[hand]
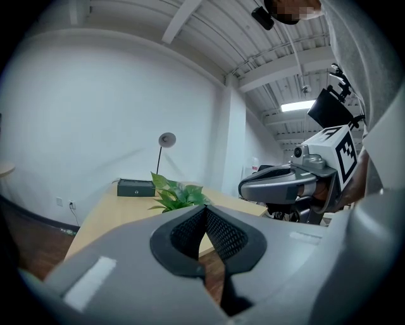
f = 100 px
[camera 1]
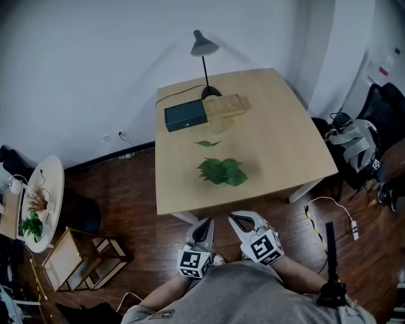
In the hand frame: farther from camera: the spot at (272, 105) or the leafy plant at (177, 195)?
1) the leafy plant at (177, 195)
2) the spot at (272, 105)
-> 2
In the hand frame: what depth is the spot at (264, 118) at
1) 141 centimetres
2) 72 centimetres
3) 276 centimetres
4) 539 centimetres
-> 3
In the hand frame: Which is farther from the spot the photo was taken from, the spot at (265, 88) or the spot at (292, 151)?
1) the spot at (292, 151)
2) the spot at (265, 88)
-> 1
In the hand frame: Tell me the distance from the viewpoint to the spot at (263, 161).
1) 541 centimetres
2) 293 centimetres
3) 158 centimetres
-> 2
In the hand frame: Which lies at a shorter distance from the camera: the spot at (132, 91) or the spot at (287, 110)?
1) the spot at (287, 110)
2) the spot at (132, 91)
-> 2
